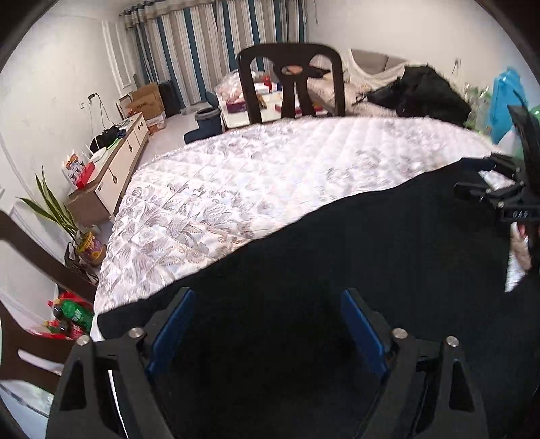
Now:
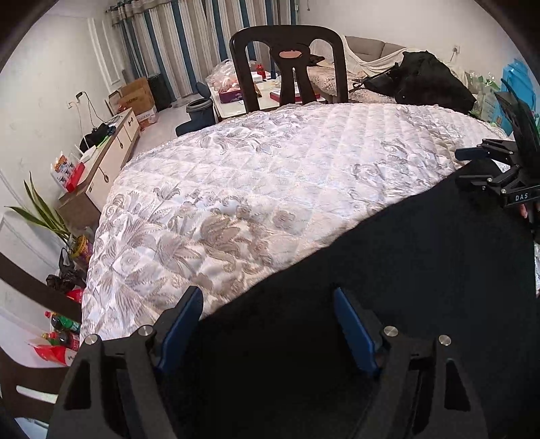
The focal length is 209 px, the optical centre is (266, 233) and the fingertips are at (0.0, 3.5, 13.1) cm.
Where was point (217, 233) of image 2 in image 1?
[215, 216]
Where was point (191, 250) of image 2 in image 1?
[195, 227]
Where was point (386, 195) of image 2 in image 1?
[351, 192]
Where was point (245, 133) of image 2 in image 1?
[243, 143]
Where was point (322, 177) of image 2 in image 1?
[299, 178]
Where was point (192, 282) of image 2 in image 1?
[194, 249]
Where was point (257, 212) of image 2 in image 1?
[246, 202]
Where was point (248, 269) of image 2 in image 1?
[236, 241]
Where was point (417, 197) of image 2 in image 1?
[377, 193]
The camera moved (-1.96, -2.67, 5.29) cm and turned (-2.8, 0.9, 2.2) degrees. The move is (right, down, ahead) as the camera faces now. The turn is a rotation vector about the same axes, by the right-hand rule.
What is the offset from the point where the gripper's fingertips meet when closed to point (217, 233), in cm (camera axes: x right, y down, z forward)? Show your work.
Same point in image 1: (215, 216)
Lens distortion: small
Without the rotation = (215, 216) rotated by (2.8, -0.9, -2.2) degrees = (210, 208)
Parallax in y = 208 − 233 = -25 px
Pixels from centre = 208 − 233 = -25 px
Depth = (focal length × move down − pixels from centre × move ahead) / parallax = (209 × (-2.67) − (-25) × 5.29) / (-25) = (-558.03 − (-132.25)) / (-25) = -425.78 / (-25) = 17.0 cm
Right of the camera = (x − centre x) × depth / focal length = (217 − 266) × 17.0 / 209 = -4.0 cm
Down from the camera = (y − centre y) × depth / focal length = (233 − 233) × 17.0 / 209 = 0.0 cm
Offset = (right, down, depth) − fingertips = (-4.0, 0.0, 17.0) − (0.0, 3.5, 13.1) = (-4.0, -3.5, 3.9) cm
Would closing now pinch that exact spot? no
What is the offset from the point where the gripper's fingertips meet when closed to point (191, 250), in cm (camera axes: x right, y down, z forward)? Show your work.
Same point in image 1: (195, 227)
Lens distortion: small
Without the rotation = (195, 227) rotated by (2.8, -0.9, -2.2) degrees = (191, 220)
Parallax in y = 220 − 250 = -30 px
Pixels from centre = 220 − 233 = -13 px
Depth = (focal length × move down − pixels from centre × move ahead) / parallax = (209 × (-2.67) − (-13) × 5.29) / (-30) = (-558.03 − (-68.77)) / (-30) = -489.26 / (-30) = 16.3 cm
Right of the camera ≈ -6.2 cm
Down from the camera ≈ 1.4 cm
Offset = (right, down, depth) − fingertips = (-6.2, 1.4, 16.3) − (0.0, 3.5, 13.1) = (-6.2, -2.1, 3.2) cm
Would closing now pinch that exact spot? no
